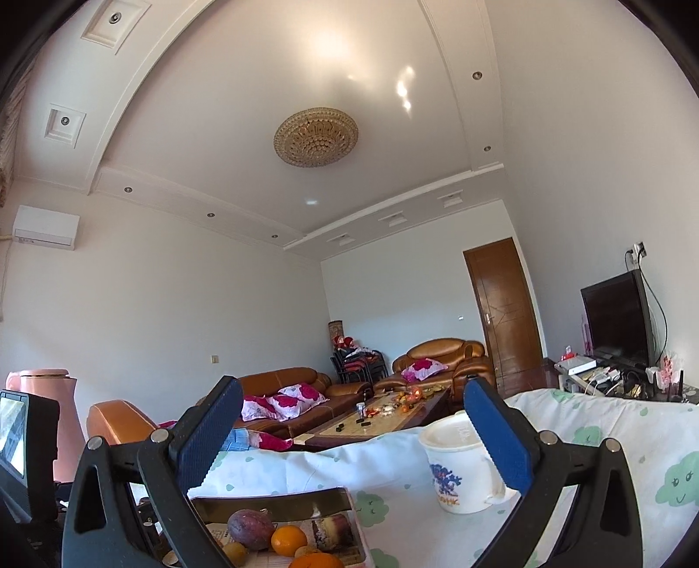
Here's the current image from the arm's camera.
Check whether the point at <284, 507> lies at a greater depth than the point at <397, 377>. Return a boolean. false
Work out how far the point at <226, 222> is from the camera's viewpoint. 10 ft
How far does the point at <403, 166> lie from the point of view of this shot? 10 ft
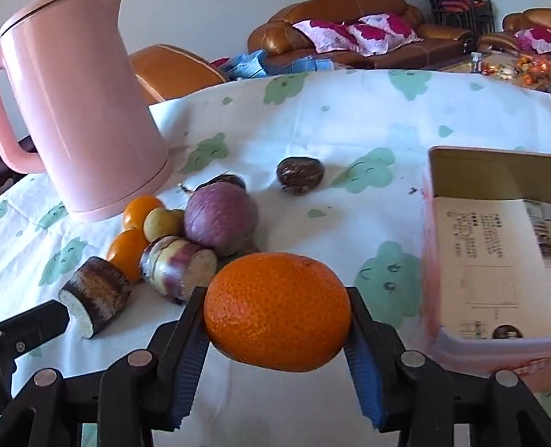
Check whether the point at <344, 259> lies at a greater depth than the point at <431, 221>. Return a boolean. true
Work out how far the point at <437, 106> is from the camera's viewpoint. 1 ft
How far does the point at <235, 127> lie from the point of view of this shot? 1 ft
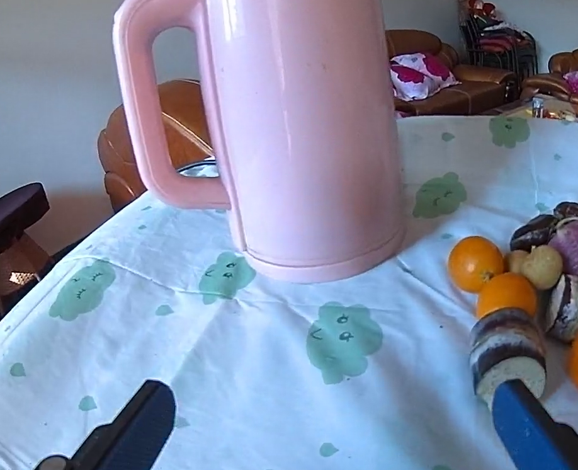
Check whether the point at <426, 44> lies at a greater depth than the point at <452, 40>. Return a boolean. false
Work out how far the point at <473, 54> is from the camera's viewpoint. 11 ft
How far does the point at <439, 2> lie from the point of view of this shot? 11 ft
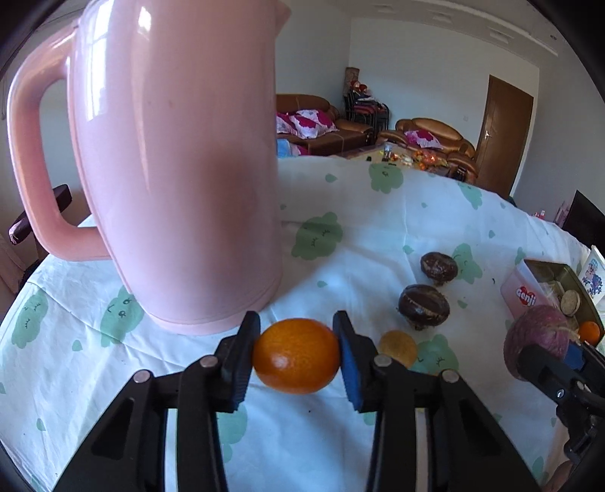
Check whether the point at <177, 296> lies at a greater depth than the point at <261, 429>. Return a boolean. true
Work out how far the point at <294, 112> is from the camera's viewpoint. 8 ft
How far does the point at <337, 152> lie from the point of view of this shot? 8 ft
